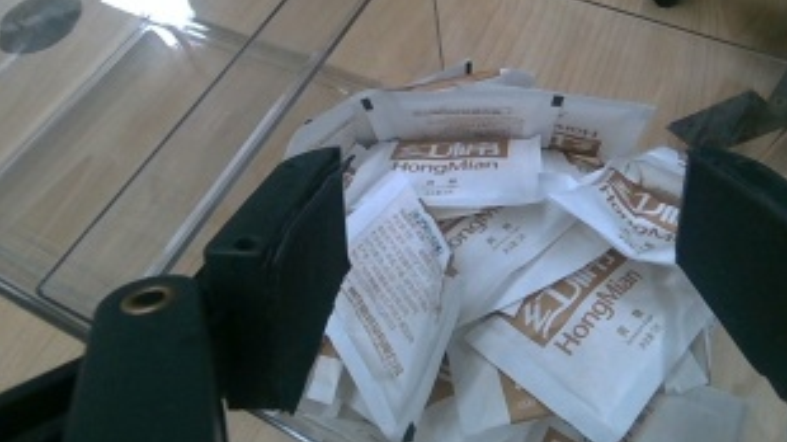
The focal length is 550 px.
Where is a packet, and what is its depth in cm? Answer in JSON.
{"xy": [397, 301], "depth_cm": 15.8}
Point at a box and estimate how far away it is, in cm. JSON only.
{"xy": [115, 97], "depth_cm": 29.0}
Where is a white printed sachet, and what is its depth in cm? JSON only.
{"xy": [590, 344], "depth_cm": 15.3}
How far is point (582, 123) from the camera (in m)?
0.201
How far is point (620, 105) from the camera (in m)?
0.187
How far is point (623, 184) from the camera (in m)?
0.184
